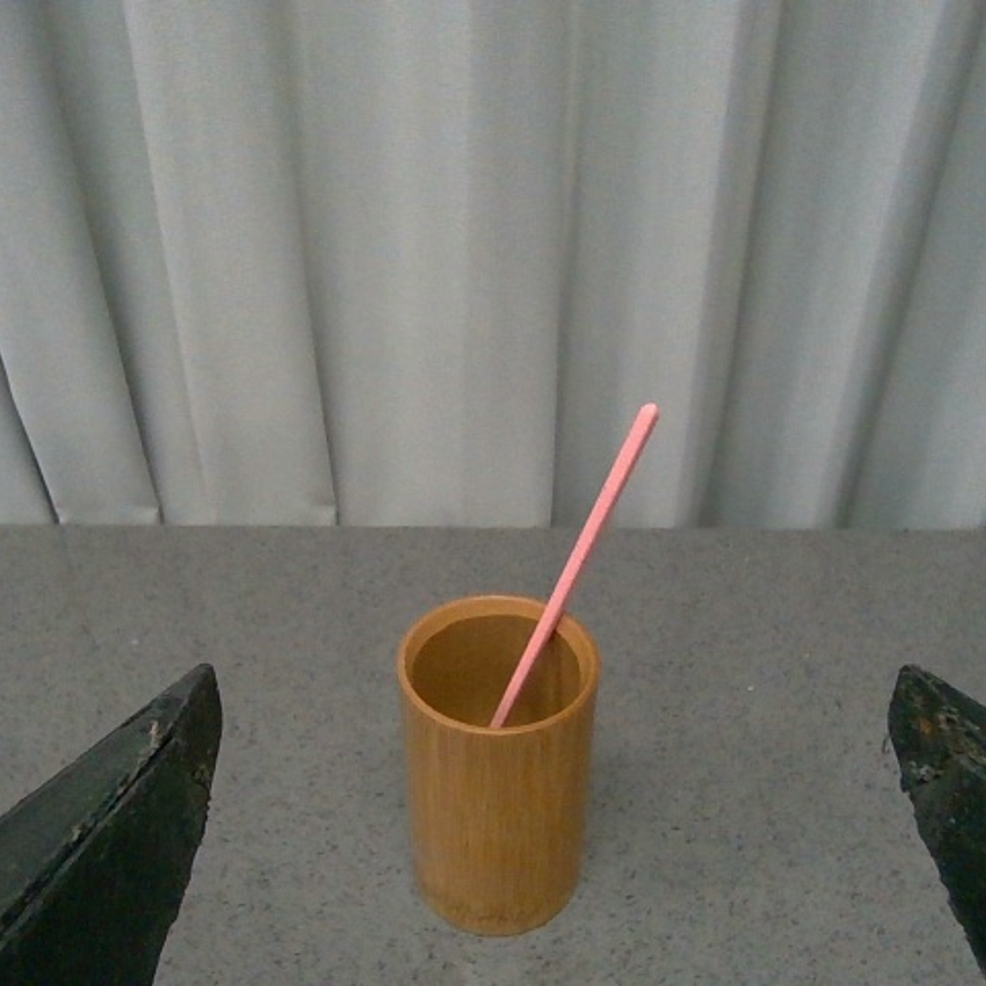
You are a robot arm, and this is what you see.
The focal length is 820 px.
the holder aperture needed (cm):
7.2
